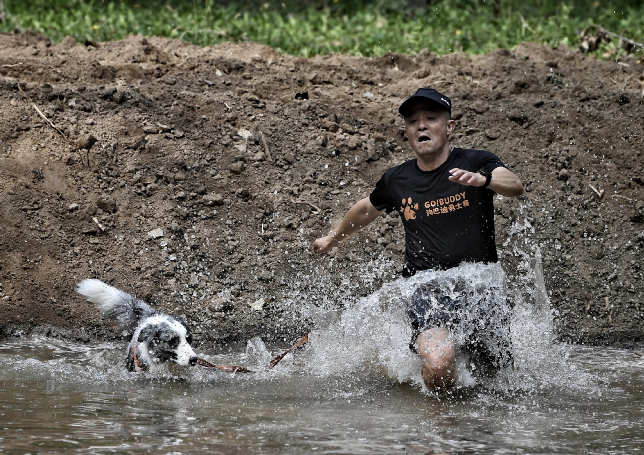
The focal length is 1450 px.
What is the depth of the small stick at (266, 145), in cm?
1570.3
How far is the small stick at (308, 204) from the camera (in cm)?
1466.4
